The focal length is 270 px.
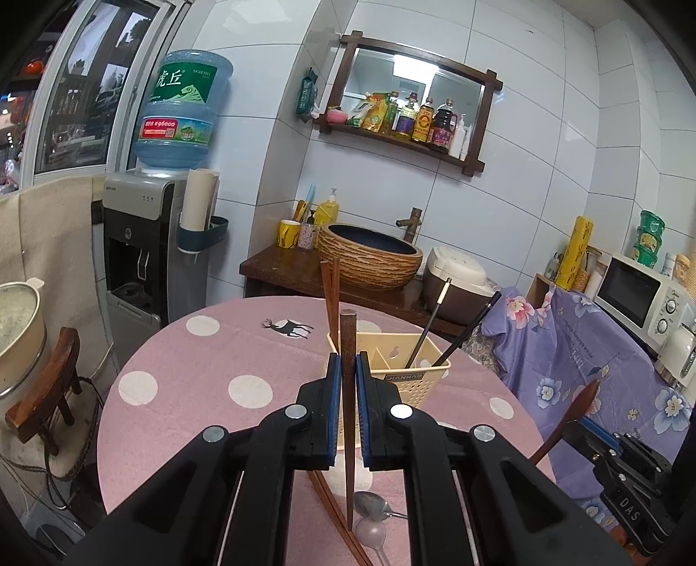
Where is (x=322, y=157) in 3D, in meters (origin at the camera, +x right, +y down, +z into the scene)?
(-0.119, -0.604, 1.088)

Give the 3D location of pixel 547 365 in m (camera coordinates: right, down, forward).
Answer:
(0.780, 0.288, 0.807)

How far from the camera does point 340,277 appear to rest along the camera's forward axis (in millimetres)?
862

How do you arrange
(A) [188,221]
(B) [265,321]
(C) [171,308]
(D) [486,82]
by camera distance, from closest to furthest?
(B) [265,321]
(A) [188,221]
(C) [171,308]
(D) [486,82]

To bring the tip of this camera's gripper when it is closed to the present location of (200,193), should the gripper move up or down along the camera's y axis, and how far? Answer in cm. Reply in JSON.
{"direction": "up", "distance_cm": 29.3}

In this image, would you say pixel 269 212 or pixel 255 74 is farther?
pixel 269 212

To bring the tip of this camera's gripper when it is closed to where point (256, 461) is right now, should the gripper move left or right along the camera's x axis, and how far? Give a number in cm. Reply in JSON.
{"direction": "left", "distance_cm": 2.2}

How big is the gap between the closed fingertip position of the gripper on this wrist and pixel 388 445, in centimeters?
6.8

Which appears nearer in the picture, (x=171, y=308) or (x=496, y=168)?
(x=171, y=308)

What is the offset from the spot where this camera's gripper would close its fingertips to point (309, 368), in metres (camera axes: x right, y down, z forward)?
(-0.069, 0.101, 0.329)

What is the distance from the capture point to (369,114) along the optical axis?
0.921 metres

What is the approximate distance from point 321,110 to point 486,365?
123.1cm

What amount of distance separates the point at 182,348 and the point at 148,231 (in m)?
0.411

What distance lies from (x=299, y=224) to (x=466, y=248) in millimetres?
766

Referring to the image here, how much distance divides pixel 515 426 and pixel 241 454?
1.821ft

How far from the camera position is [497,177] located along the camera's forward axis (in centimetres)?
101.7

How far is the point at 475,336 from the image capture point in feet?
2.660

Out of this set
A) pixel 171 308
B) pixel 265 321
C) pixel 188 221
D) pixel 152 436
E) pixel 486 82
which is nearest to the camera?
pixel 152 436

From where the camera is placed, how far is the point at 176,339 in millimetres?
411

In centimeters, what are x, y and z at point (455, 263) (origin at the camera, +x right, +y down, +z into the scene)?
(31.3, -8.4, 73.5)

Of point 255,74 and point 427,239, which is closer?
point 255,74

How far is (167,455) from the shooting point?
220mm

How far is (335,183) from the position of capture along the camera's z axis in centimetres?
112.5

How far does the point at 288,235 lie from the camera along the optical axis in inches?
41.37

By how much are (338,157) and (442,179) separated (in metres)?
0.473

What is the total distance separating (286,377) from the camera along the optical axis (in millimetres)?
421

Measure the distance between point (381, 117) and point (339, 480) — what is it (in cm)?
115.5
